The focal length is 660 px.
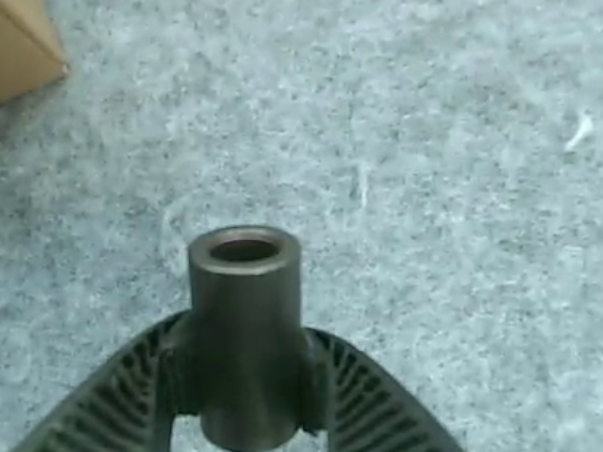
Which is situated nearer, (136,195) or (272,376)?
(272,376)

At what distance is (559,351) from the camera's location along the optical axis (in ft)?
0.550

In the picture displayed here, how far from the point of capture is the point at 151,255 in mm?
181

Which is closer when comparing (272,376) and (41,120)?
(272,376)

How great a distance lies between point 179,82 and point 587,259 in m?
0.120

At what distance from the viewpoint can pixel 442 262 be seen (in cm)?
17.4

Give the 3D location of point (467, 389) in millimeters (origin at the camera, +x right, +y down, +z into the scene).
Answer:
(42, 41, 168)

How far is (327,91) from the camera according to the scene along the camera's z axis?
0.602 feet

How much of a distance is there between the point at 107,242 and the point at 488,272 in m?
0.103

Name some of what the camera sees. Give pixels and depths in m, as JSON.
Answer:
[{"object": "upright sleeve", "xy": [245, 290], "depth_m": 0.102}]

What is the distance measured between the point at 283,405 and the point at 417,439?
0.089 feet

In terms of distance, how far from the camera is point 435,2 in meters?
0.184

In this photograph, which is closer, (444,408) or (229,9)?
(444,408)

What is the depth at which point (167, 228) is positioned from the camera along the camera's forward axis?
182 millimetres

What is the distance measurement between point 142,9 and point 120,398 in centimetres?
13.1

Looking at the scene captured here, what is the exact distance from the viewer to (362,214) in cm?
17.7

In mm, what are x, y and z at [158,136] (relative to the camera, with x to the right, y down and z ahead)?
(-41, -25, 187)

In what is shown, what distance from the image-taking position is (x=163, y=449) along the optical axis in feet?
0.315
